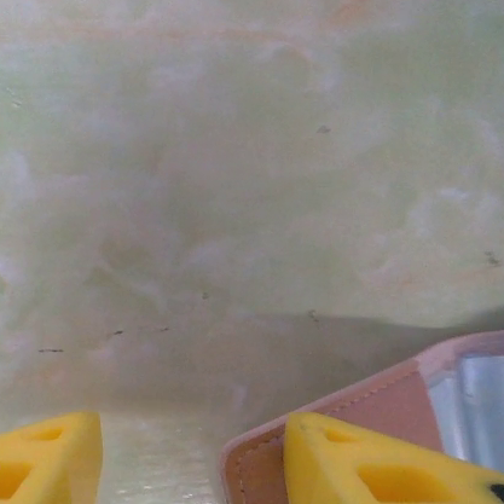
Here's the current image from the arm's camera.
Horizontally speaking, is the brown card holder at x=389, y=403 right of the tool tip? Return JSON.
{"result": true}
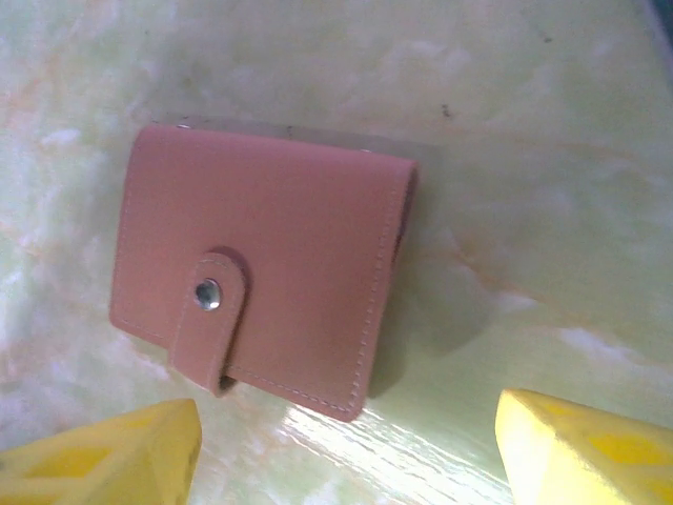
Horizontally speaking, is the small metal snap right of the tool tip? Return JSON.
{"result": false}
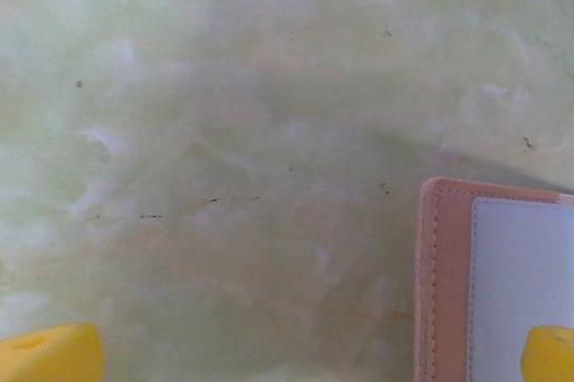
Horizontally speaking, is the card holder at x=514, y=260 right of the tool tip? Return JSON.
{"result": true}
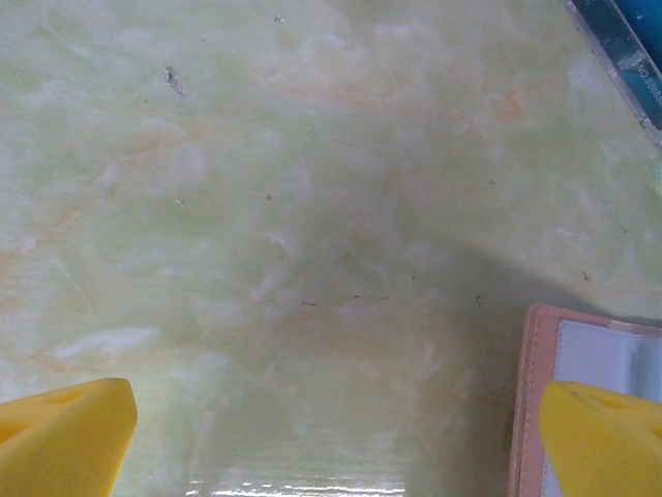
Horizontally speaking, is the blue VIP card right of the tool tip? Return JSON.
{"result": true}
